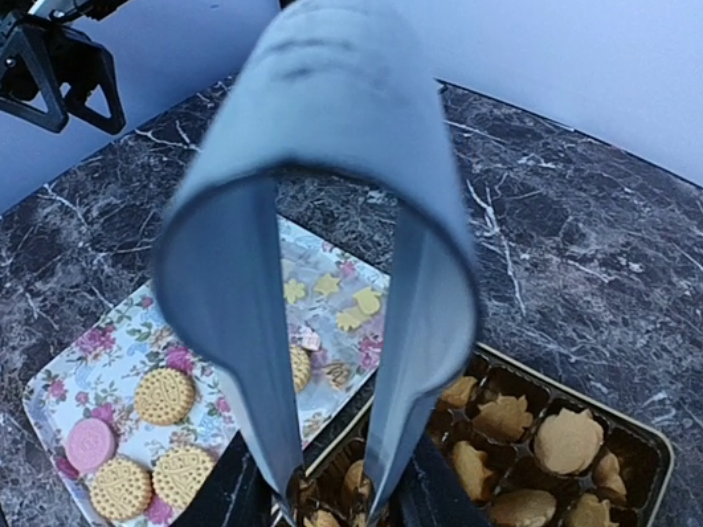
The flower-patterned tray seen at 93,378 or the golden cookie seen at 122,493 — which is the hand nearer to? Reply in plain English.
Answer:
The golden cookie.
